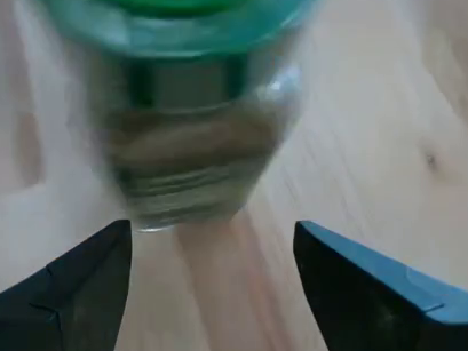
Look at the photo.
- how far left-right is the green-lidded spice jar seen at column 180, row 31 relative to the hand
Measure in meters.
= 0.011 left
